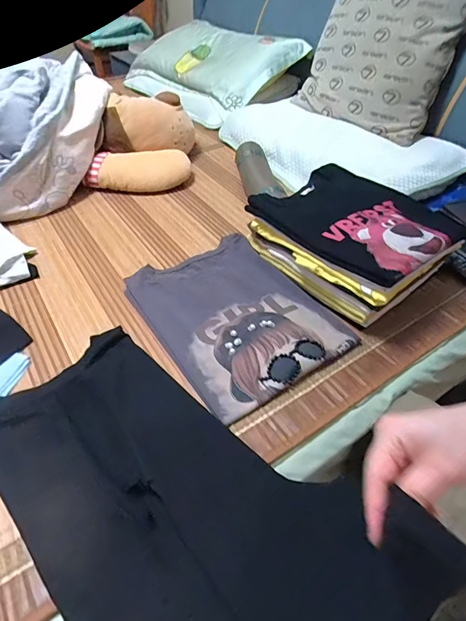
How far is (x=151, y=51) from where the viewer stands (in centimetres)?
161.8

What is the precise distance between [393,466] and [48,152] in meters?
0.965

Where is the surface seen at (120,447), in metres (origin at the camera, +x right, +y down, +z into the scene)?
(-0.148, 0.180, 0.484)

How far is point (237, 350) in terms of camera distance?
1.981ft

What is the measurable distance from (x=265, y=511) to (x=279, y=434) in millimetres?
123

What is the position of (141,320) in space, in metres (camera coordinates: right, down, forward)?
(-0.167, 0.019, 0.670)

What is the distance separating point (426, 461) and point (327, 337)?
0.362 m

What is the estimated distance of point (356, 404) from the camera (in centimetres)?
56.3

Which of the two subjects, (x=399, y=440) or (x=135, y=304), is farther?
(x=135, y=304)

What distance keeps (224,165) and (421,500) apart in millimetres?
1062

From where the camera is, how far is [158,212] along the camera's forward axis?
950 millimetres

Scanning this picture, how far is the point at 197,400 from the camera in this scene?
0.549 m

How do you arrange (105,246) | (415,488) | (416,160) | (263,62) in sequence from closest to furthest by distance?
(415,488), (105,246), (416,160), (263,62)

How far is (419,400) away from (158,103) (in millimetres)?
1003

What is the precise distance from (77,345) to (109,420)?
18.1cm

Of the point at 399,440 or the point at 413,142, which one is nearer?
the point at 399,440

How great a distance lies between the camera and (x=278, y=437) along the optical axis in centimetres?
51.5

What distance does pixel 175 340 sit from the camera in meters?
0.631

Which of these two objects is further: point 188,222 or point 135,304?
point 188,222

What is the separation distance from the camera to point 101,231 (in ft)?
2.911

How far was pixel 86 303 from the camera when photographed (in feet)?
2.316

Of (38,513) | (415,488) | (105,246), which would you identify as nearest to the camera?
(415,488)

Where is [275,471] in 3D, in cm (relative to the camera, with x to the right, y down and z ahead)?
(5.4, 20.6, 47.2)
